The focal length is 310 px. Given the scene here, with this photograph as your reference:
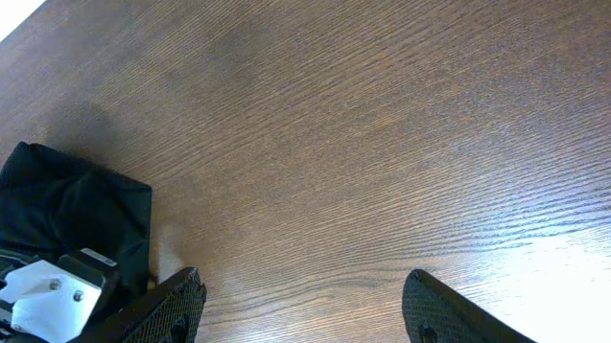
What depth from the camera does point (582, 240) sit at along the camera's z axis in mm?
239

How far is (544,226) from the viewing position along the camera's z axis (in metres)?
0.245

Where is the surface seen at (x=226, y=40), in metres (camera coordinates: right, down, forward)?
(-0.076, -0.126, 0.297)

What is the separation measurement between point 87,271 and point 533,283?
0.359 metres

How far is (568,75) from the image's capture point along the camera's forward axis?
0.227 metres

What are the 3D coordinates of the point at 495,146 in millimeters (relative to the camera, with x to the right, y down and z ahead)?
(151, -20, 247)

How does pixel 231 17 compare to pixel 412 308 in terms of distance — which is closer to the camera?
pixel 412 308

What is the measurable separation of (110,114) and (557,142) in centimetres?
43.0

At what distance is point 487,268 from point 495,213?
0.048m

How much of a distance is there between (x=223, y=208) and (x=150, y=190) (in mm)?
93

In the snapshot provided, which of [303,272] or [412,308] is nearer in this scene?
[412,308]

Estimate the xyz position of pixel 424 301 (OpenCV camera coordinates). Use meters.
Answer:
(0.031, 0.034, 0.081)

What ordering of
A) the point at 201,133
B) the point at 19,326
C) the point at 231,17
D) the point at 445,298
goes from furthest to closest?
1. the point at 201,133
2. the point at 231,17
3. the point at 19,326
4. the point at 445,298

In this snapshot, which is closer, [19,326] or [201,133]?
[19,326]

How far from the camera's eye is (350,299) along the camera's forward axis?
11.75 inches

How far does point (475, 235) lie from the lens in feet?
0.852

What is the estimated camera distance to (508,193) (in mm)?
248

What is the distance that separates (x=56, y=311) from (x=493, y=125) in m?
0.366

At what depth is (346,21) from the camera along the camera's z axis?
26.5 cm

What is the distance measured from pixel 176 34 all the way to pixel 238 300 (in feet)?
0.935

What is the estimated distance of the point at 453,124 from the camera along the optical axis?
0.253m

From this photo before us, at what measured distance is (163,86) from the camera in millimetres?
325

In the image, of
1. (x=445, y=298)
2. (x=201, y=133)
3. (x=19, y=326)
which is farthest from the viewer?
(x=201, y=133)
